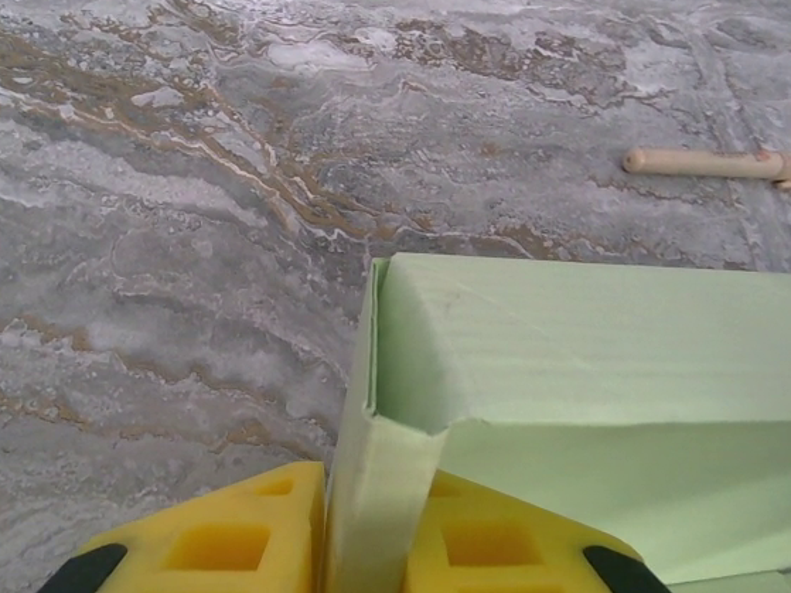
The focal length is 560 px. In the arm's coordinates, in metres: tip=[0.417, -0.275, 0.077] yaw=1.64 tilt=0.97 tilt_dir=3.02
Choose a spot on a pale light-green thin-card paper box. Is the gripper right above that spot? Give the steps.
Pale light-green thin-card paper box: at (565, 353)
Where the gripper would land: (352, 491)
Gap right in the image ≈ 0.017 m
Gap up in the image ≈ 0.012 m
Image right, in the arm's axes = (cos(yaw), sin(yaw)) = (cos(1.64), sin(1.64)) = (-0.069, 0.998)
Image up, in the arm's axes = (-sin(yaw), cos(yaw)) = (-0.998, -0.069)
Move = gap right × image right + gap up × image up = 0.017 × (-0.069, 0.998) + 0.012 × (-0.998, -0.069) = (-0.013, 0.016) m
Target = tip + move = (0.417, -0.275) + (-0.013, 0.016) = (0.404, -0.259) m
Length of the move = √((-0.013)² + 0.016²) = 0.021 m
Lined up (within 0.02 m)? 0.021 ≥ 0.02, so no
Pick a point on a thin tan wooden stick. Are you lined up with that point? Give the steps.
Thin tan wooden stick: at (705, 160)
Where the gripper would land: (352, 491)
Gap right in the image ≈ 0.168 m
Gap up in the image ≈ 0.145 m
Image right, in the arm's axes = (cos(yaw), sin(yaw)) = (cos(1.64), sin(1.64)) = (-0.069, 0.998)
Image up, in the arm's axes = (-sin(yaw), cos(yaw)) = (-0.998, -0.069)
Move = gap right × image right + gap up × image up = 0.168 × (-0.069, 0.998) + 0.145 × (-0.998, -0.069) = (-0.156, 0.158) m
Target = tip + move = (0.417, -0.275) + (-0.156, 0.158) = (0.261, -0.117) m
Length of the move = √((-0.156)² + 0.158²) = 0.222 m
Lined up (within 0.02 m)? 0.222 ≥ 0.02, so no
